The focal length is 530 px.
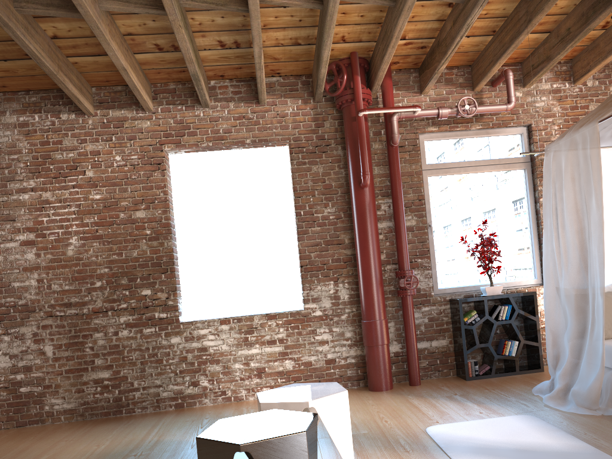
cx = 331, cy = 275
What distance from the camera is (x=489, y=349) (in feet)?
18.0

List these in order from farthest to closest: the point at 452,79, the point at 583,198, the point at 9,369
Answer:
the point at 452,79
the point at 9,369
the point at 583,198

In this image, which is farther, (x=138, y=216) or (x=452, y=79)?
(x=452, y=79)

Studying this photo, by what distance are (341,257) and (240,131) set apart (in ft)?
5.60

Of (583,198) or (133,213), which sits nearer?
(583,198)

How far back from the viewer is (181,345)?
5440mm

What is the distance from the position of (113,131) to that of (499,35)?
396 cm

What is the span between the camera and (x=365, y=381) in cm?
562

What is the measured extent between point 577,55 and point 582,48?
169 mm

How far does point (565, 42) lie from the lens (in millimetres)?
5001

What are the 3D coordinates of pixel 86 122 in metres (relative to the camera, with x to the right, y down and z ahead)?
(-2.52, -1.56, 5.39)

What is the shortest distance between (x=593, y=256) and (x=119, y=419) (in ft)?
14.8

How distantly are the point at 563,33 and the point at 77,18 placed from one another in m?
4.27

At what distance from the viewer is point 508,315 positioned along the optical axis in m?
5.50

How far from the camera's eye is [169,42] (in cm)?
470

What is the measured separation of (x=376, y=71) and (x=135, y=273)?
10.4 feet

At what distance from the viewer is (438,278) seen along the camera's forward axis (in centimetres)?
582

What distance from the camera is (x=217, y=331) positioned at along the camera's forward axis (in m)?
5.48

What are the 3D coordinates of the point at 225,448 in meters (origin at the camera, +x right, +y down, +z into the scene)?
(-0.48, 0.77, 2.36)

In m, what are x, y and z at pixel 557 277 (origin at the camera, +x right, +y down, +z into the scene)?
(1.88, 0.02, 4.39)

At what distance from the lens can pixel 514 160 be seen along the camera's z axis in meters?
5.92

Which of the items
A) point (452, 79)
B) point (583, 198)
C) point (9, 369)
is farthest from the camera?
point (452, 79)
